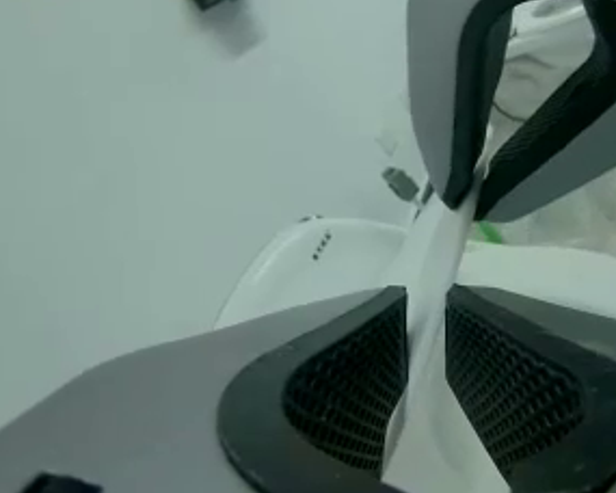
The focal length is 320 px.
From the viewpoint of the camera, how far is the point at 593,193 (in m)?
0.703

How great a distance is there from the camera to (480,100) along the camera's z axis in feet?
0.324

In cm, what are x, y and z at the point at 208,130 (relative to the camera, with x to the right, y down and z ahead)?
(-23.3, -24.4, 73.1)

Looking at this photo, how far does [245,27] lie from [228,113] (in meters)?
0.250

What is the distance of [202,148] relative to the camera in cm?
72.7

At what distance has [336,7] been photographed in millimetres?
932

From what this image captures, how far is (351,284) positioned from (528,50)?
0.977 meters

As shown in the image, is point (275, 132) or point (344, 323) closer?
point (344, 323)

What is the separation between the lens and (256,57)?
2.564 ft

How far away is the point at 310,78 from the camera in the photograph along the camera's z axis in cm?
88.4

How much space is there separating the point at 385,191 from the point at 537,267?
0.735 m

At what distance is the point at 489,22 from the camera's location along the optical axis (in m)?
0.078

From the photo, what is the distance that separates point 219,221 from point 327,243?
0.329 meters

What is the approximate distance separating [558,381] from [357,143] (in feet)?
3.332

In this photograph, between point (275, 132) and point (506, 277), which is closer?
point (506, 277)

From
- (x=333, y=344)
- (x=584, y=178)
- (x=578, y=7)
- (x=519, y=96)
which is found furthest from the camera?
(x=519, y=96)

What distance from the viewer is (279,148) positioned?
2.759ft

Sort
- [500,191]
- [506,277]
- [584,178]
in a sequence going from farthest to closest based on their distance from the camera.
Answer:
1. [506,277]
2. [500,191]
3. [584,178]

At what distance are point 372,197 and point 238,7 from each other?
0.686 meters

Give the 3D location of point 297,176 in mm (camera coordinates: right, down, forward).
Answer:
(-32, -180, 872)

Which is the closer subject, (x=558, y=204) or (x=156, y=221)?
(x=156, y=221)

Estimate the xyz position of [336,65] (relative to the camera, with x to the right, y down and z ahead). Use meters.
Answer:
(0.064, -0.563, 0.940)

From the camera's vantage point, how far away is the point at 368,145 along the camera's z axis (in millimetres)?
1028
